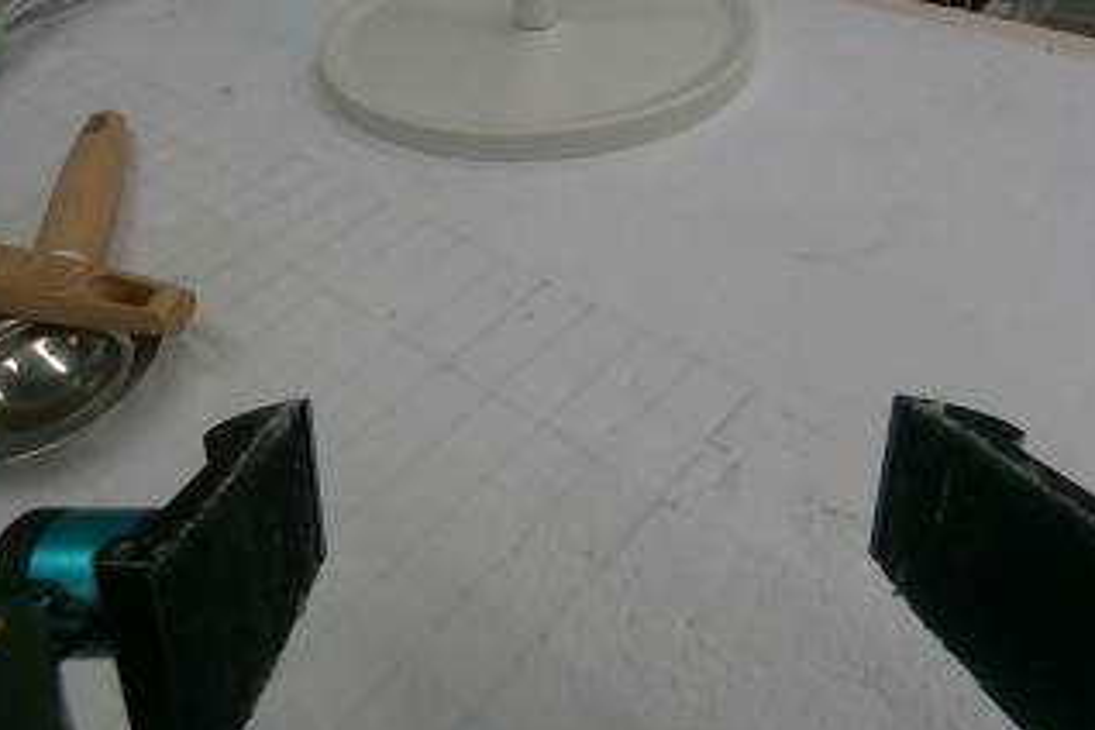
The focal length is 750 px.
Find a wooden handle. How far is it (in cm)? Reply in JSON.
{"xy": [18, 284], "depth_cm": 22.1}
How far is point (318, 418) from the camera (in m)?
0.217
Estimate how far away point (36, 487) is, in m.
0.207
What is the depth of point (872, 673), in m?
0.160
